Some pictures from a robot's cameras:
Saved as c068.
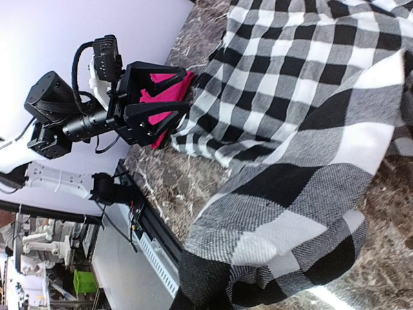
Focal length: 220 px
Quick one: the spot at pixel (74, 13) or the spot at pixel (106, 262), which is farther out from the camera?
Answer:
the spot at pixel (106, 262)
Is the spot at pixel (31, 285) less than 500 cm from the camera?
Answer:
yes
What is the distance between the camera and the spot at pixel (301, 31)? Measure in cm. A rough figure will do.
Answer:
34 cm
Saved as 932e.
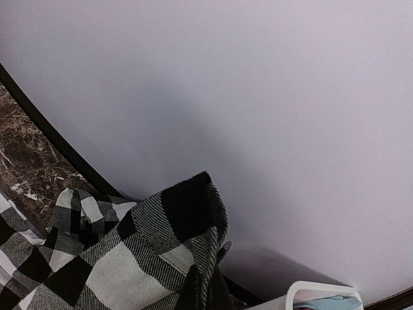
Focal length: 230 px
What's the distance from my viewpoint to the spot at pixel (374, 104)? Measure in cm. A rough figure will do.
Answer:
19 cm
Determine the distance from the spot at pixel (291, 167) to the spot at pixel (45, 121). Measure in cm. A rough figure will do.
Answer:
41 cm
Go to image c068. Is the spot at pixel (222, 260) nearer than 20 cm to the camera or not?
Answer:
yes
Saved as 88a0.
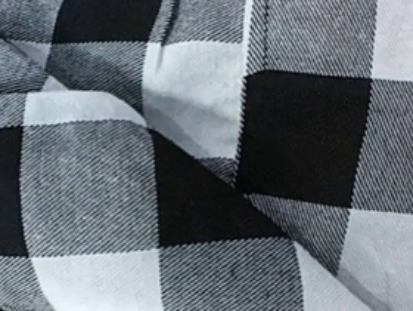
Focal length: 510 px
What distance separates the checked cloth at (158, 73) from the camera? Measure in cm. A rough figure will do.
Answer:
16 cm
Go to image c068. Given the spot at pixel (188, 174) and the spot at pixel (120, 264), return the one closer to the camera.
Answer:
the spot at pixel (188, 174)
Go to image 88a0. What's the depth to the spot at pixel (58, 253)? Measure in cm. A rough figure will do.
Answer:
14 cm
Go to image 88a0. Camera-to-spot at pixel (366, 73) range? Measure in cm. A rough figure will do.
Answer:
15 cm
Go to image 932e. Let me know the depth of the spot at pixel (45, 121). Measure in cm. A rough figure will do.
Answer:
34 cm
